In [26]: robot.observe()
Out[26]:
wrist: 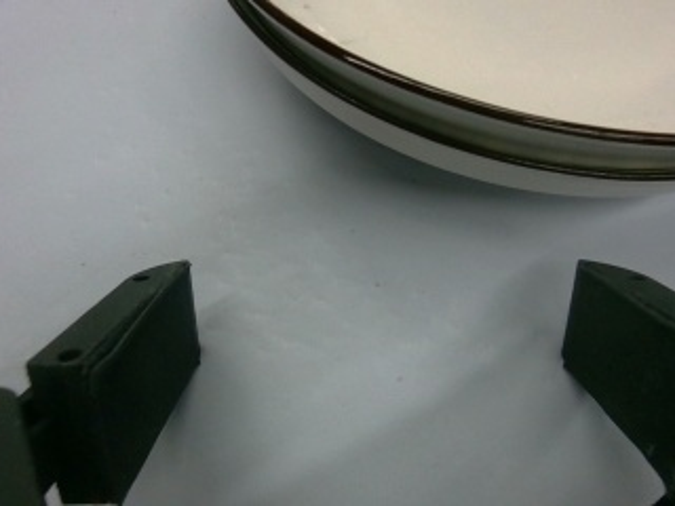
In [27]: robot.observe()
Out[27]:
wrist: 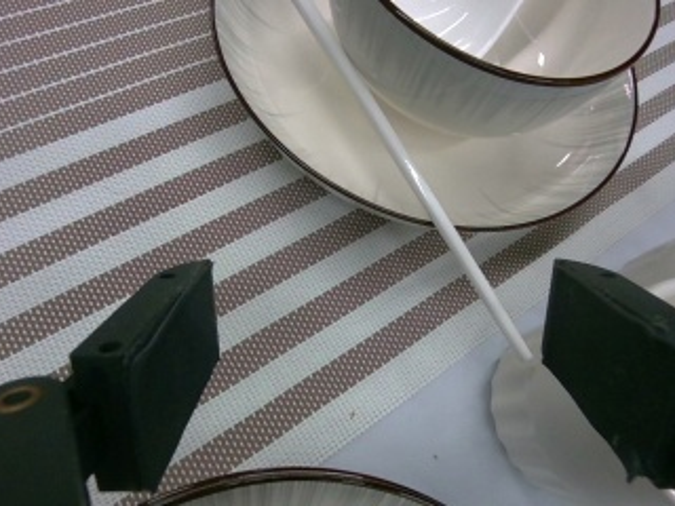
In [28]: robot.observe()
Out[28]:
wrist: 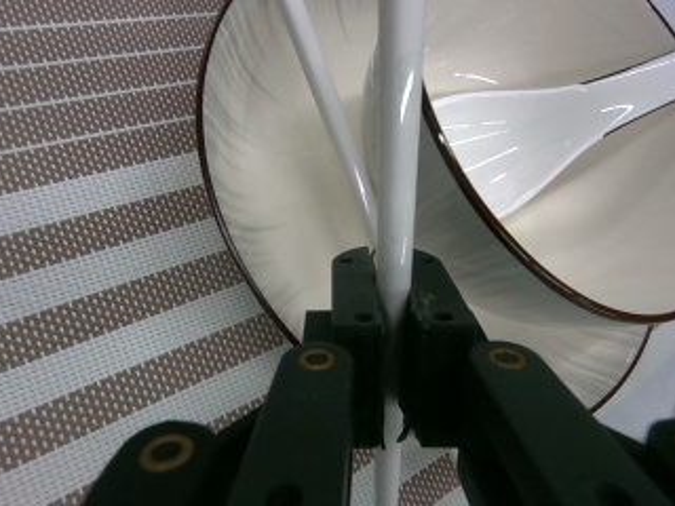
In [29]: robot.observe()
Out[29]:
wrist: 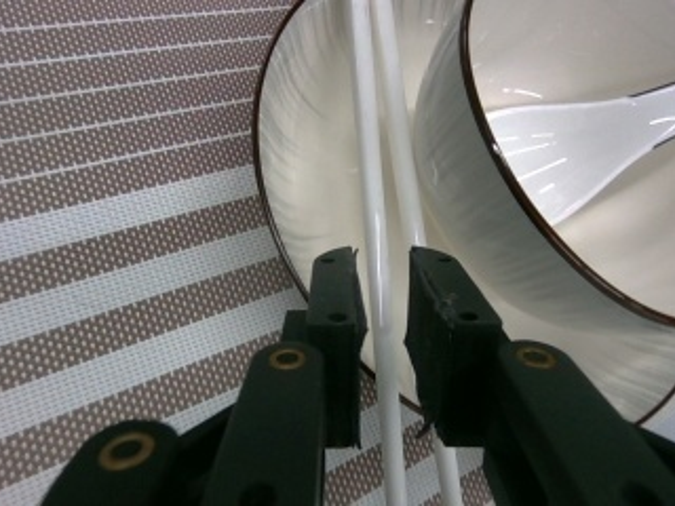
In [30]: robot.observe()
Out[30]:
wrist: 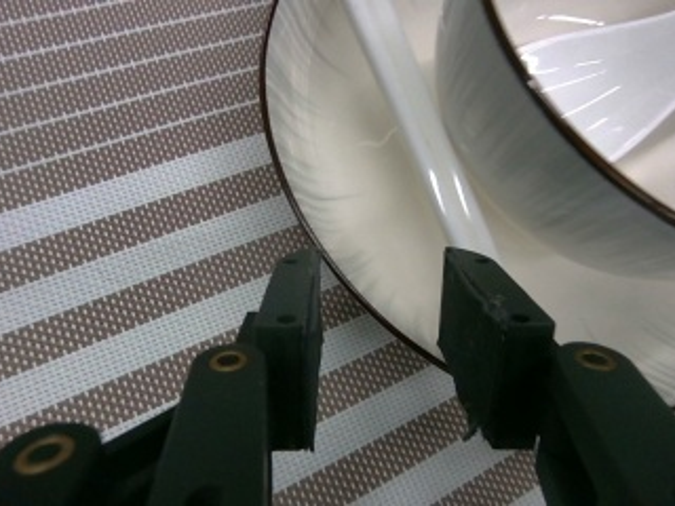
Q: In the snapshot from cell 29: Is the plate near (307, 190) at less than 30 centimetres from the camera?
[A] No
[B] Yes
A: B
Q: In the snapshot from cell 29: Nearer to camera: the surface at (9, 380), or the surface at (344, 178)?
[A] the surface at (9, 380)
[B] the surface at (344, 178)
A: A
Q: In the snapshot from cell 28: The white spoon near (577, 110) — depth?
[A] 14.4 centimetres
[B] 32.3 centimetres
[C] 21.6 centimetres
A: A
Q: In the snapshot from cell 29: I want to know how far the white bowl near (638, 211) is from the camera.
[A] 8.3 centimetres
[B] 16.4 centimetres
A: B
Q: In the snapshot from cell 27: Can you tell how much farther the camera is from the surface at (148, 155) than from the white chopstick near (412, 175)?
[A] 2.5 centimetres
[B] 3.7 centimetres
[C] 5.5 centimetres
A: A
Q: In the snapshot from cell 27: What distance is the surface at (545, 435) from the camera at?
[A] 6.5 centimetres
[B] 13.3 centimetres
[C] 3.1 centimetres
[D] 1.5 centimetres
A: B
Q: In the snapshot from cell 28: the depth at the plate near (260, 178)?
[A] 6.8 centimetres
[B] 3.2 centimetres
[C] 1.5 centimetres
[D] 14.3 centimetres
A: D
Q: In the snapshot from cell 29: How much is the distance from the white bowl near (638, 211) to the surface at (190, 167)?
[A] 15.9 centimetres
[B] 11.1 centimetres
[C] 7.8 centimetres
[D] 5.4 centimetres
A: A
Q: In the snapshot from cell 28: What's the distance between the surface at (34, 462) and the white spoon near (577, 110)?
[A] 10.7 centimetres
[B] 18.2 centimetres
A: B
